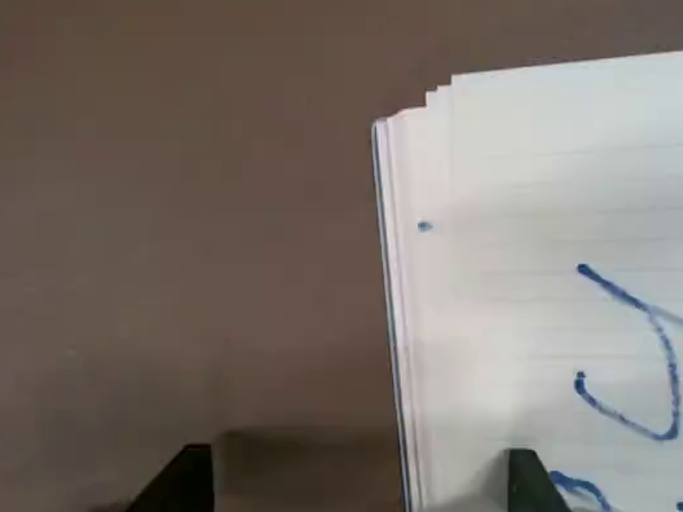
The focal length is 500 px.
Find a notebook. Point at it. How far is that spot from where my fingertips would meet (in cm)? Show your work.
Where the fingertips would meet: at (362, 454), depth ≈ 15.6 cm
Notebook: at (591, 223), depth ≈ 13.6 cm
Ahead = object depth − fingertip depth = 13.6 − 15.6 = -2.0 cm
Right of the fingertips ≈ 6.4 cm
Down from the fingertips ≈ -6.9 cm
Straight-line distance = √(ahead² + right² + down²) = √((-2.0)² + 6.4² + (-6.9)²) = 9.6 cm
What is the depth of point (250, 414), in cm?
15.4
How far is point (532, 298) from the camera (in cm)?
13.9
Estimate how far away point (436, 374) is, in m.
0.144
